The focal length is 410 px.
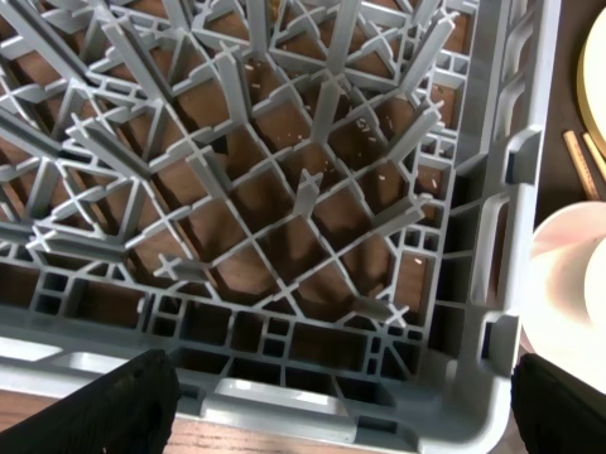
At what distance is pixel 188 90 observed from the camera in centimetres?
29.0

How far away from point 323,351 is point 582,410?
0.21 metres

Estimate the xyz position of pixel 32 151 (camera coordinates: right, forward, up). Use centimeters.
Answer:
(-15.4, 24.9, 4.3)

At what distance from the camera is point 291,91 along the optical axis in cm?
27.7

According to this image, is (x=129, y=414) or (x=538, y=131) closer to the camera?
(x=129, y=414)

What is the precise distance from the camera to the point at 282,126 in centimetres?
29.0

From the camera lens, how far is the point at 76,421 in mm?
67

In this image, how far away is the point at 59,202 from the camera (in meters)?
0.27

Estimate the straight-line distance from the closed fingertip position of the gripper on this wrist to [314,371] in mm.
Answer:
174

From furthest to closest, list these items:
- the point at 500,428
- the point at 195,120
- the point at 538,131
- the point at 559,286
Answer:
the point at 195,120, the point at 559,286, the point at 538,131, the point at 500,428

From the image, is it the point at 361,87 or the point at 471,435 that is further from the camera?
the point at 361,87

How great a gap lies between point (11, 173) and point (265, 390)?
20.5 centimetres

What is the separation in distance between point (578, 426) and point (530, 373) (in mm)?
17

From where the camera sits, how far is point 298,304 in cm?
27.2

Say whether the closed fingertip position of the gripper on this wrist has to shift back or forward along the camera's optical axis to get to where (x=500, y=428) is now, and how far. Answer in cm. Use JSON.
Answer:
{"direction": "forward", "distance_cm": 8.4}

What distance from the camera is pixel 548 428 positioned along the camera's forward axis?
0.08 m

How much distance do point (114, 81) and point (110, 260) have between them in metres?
0.12

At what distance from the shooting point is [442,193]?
0.28 meters

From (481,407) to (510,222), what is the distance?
9.2cm

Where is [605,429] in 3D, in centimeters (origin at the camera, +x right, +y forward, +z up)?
(4.7, 5.9, -3.2)

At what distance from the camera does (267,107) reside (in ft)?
0.94

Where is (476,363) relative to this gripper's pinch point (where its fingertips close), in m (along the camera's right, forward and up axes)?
(0.080, 0.107, -0.037)

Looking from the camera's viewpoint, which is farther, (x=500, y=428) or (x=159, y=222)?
(x=159, y=222)

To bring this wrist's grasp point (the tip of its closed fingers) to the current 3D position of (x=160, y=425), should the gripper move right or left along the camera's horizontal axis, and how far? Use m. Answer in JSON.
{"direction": "left", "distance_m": 0.040}

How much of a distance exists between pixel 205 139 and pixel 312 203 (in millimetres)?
86

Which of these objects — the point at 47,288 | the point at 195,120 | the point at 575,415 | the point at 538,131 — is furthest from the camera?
the point at 195,120

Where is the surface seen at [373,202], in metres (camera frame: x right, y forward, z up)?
(0.049, 0.284, 0.017)
